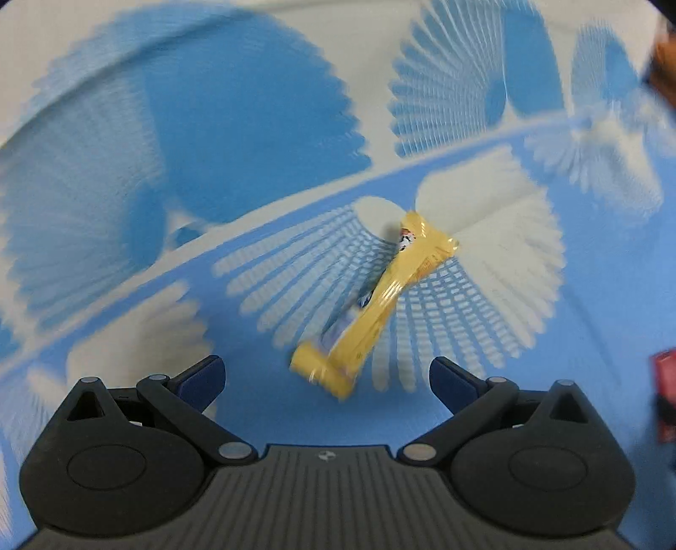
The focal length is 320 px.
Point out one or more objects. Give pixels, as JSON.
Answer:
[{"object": "yellow snack packet", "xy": [372, 305]}]

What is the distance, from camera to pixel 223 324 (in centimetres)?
20.5

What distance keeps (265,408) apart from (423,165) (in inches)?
8.63

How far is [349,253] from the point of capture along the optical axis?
0.22 m

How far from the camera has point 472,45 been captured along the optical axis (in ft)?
0.67

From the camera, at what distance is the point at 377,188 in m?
0.23

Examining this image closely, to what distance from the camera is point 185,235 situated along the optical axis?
0.20m

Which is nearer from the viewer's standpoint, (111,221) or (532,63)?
(111,221)

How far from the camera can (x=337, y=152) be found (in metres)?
0.22

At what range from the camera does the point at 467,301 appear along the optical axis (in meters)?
0.20

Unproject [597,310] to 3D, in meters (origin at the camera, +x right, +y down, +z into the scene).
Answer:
(0.209, 0.021, 0.180)

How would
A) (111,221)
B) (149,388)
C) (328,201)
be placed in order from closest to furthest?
1. (149,388)
2. (111,221)
3. (328,201)

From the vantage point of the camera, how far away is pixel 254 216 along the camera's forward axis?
215 millimetres

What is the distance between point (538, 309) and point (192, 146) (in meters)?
0.26

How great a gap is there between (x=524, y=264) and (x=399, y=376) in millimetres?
127

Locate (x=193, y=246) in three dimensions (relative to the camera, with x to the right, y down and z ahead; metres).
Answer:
(-0.097, -0.025, 0.206)

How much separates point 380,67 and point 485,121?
131 millimetres

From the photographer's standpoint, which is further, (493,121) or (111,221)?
(493,121)
